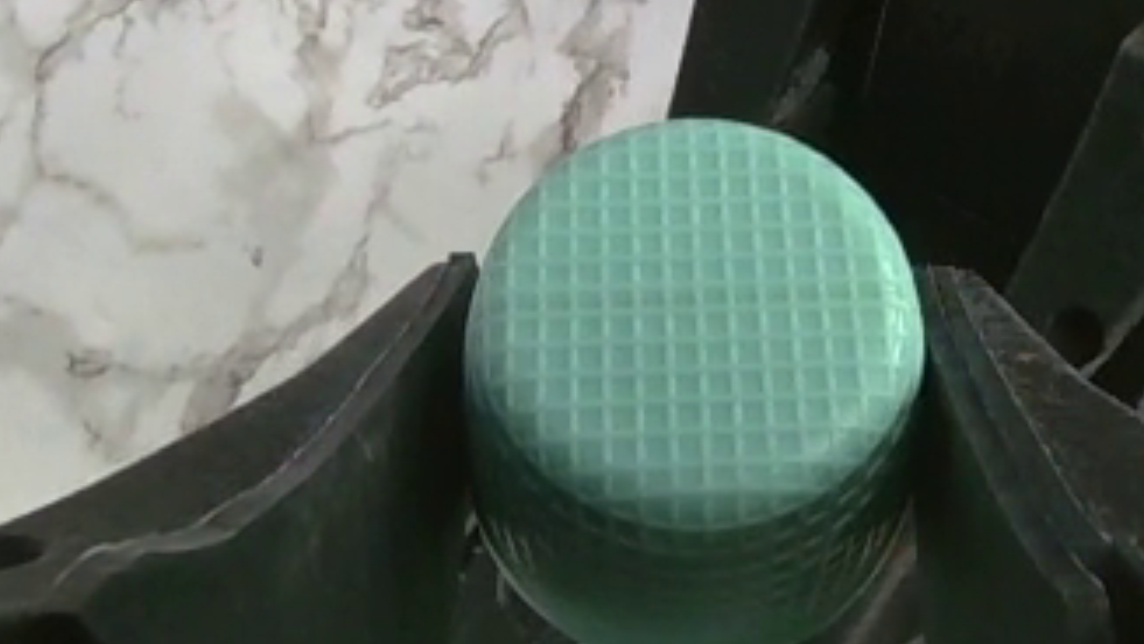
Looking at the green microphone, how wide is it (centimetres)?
4.5 cm.

